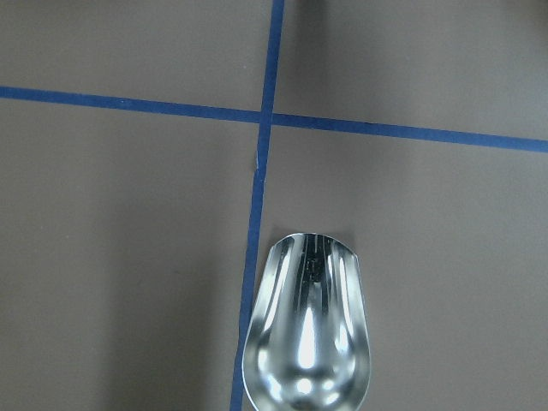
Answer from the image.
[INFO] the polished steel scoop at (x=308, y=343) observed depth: 31.0 centimetres
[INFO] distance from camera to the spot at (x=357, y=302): 31.8 centimetres
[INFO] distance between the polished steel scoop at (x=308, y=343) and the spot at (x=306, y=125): 17.8 centimetres
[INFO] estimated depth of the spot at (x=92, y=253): 33.6 centimetres
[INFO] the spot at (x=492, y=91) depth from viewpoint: 33.6 centimetres
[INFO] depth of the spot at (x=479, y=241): 33.6 centimetres
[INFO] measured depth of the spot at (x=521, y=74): 33.6 centimetres
